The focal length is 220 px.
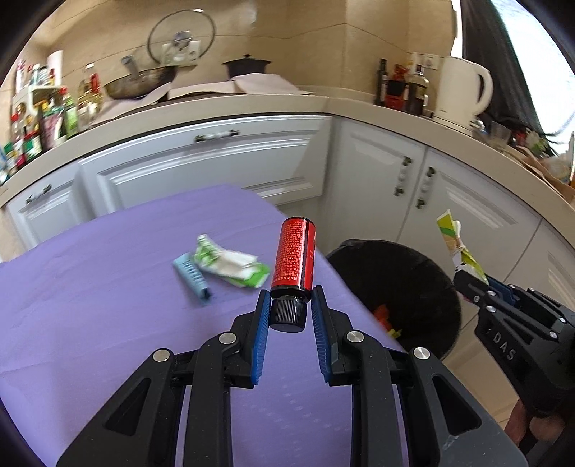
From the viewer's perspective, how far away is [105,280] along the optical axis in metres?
0.207

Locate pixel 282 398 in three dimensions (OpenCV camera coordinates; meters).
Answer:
(-0.006, 0.120, 0.137)

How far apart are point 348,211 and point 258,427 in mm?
746

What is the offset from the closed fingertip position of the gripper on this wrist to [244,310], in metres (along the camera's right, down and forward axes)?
(-0.044, 0.031, 0.071)

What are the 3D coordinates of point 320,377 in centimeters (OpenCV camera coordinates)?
(2.4, 10.9, 15.2)

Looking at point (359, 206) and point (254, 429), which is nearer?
point (254, 429)

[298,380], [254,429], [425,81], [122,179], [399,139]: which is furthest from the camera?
[425,81]

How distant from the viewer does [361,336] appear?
0.248 feet

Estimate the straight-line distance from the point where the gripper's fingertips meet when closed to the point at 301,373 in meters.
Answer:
0.076

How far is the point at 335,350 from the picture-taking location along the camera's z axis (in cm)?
7.2

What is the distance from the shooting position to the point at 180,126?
0.471 meters

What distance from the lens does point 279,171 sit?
682 mm

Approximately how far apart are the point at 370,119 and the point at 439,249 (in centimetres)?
41.0

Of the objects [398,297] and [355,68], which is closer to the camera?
[398,297]

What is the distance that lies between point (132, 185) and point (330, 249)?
31.32 inches

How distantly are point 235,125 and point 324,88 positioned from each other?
52.6 centimetres

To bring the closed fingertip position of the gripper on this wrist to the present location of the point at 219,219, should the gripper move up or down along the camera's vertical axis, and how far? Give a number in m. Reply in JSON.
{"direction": "up", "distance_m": 0.068}

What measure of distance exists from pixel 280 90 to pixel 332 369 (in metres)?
0.795

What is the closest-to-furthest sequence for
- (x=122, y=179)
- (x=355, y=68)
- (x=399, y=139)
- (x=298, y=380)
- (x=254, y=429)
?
(x=254, y=429), (x=298, y=380), (x=122, y=179), (x=399, y=139), (x=355, y=68)

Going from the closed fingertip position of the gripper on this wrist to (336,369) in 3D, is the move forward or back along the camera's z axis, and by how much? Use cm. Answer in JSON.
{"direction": "back", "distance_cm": 6.6}

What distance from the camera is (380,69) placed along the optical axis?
0.681 meters

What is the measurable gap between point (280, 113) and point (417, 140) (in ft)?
1.334

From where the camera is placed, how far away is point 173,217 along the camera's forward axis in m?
0.318

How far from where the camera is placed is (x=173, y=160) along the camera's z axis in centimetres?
48.9

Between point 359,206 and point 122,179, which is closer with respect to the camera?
point 122,179

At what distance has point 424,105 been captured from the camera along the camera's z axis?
0.646 metres

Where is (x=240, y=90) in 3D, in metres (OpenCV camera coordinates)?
(-0.150, -0.455, 0.539)
